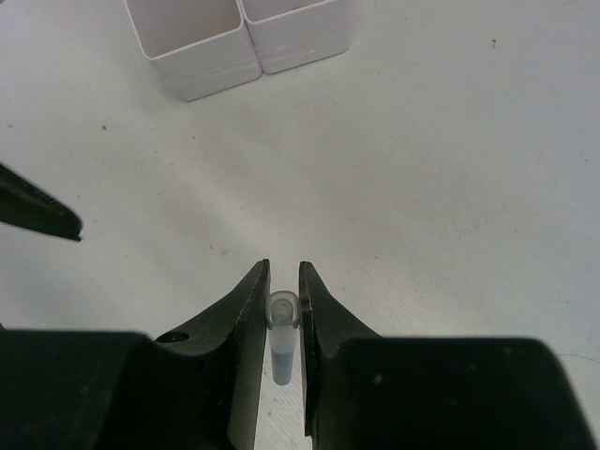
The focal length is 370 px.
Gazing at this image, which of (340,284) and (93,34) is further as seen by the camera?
(93,34)

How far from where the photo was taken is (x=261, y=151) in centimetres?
36.1

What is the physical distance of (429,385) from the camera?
0.104 ft

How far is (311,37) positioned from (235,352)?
1.112 ft

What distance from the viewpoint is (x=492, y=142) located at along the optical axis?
33.0cm

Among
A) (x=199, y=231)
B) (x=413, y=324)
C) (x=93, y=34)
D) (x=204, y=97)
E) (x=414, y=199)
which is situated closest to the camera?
(x=413, y=324)

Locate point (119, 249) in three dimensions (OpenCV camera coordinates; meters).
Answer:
(-0.178, 0.019, 0.359)

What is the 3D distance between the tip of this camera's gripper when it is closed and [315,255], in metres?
0.182

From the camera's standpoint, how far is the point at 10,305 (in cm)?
36.2

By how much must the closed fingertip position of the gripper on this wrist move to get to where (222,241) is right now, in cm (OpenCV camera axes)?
(-6.7, -0.6, 19.6)

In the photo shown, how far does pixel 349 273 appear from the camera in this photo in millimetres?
322

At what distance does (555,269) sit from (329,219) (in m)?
0.191

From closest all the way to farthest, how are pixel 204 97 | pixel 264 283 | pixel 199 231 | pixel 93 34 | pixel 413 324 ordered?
1. pixel 264 283
2. pixel 413 324
3. pixel 199 231
4. pixel 204 97
5. pixel 93 34

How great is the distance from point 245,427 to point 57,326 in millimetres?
349

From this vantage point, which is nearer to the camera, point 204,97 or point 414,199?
point 414,199

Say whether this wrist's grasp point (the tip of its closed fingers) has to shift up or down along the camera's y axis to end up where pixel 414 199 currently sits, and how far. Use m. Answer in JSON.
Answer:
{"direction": "up", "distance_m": 0.045}

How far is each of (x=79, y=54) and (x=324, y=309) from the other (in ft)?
1.564

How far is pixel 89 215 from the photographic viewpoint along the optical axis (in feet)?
1.223

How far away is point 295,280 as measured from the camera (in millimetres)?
327

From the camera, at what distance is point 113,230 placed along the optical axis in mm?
365

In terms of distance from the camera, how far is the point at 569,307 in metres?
0.290

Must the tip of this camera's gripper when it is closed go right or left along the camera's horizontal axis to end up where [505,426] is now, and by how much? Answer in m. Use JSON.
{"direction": "right", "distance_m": 0.023}

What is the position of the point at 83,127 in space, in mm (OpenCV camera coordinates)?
(-237, -112, 398)

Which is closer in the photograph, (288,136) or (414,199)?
(414,199)

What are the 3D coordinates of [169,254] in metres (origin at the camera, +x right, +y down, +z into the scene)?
(-0.125, 0.023, 0.350)

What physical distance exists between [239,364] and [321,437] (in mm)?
21

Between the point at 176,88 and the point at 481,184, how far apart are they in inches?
11.89
